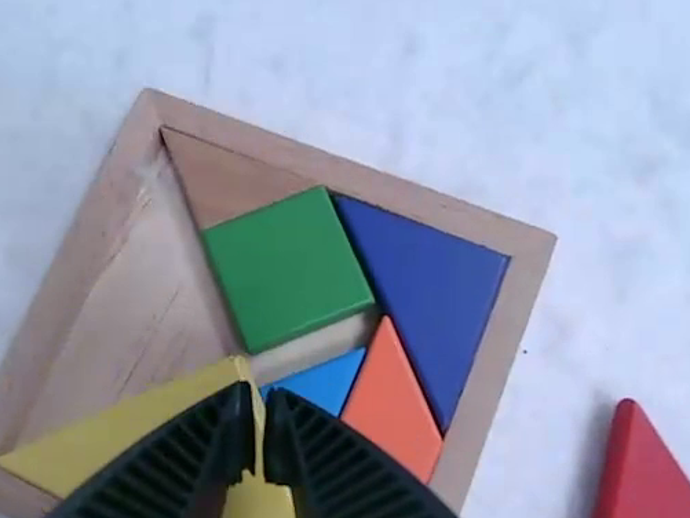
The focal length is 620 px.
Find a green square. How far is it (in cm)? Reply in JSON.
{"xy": [285, 263], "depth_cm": 16.1}
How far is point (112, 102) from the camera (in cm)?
18.7
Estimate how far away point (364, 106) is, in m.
0.181
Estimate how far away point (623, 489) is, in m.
0.146
